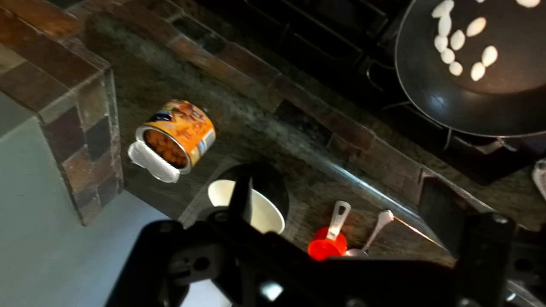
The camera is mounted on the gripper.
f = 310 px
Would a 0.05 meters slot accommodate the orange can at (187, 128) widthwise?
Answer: No
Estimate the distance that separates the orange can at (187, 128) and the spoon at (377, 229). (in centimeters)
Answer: 28.8 centimeters
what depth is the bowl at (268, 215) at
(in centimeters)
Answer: 42.7 centimeters
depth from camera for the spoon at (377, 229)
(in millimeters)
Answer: 432 millimeters
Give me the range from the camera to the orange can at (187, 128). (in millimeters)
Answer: 395 millimeters
